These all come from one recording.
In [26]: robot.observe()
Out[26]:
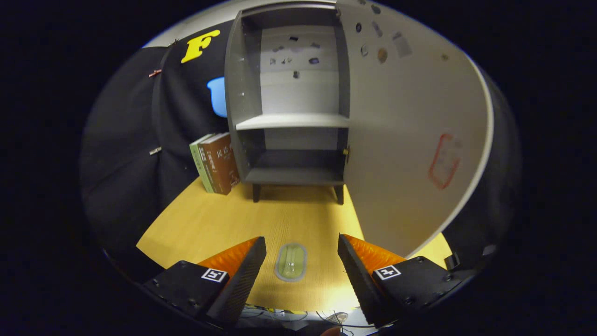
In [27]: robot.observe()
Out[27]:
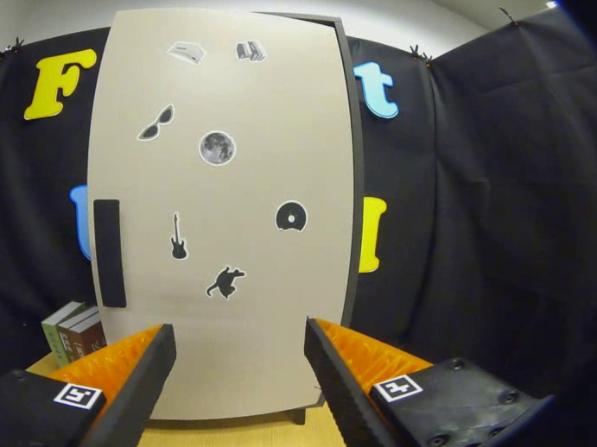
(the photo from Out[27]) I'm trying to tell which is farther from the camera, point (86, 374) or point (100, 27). point (100, 27)
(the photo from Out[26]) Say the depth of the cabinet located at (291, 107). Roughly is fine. 62 cm
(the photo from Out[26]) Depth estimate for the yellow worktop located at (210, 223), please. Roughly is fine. 46 cm
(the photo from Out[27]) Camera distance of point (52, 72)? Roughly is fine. 50 cm
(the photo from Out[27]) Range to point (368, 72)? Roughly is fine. 86 cm
